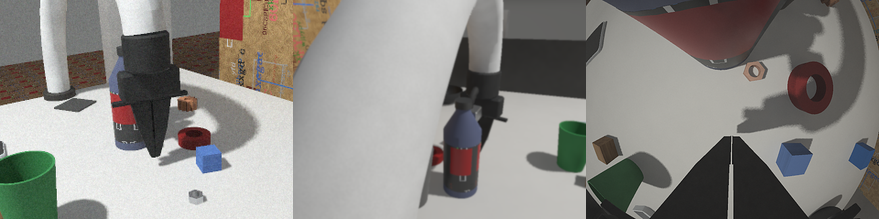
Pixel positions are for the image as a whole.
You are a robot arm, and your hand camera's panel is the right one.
<question>If you measured from the camera, would the tray at pixel column 644, row 209 or the cup at pixel column 625, row 178 be closer?</question>
<answer>cup</answer>
<question>If you measured from the camera, would the nut at pixel column 759, row 68 or the bowl at pixel column 822, row 209 be closer?</question>
<answer>nut</answer>
<question>If you measured from the camera, would point column 636, row 41 or point column 643, row 181 be closer?</question>
<answer>point column 636, row 41</answer>
